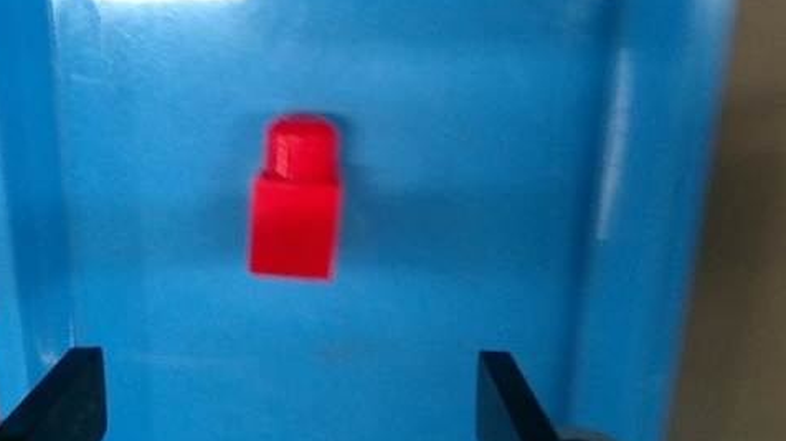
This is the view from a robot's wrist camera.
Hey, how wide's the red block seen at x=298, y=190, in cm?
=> About 3.1 cm
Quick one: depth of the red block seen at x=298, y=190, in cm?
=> About 22.9 cm
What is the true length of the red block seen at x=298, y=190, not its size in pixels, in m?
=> About 0.060 m
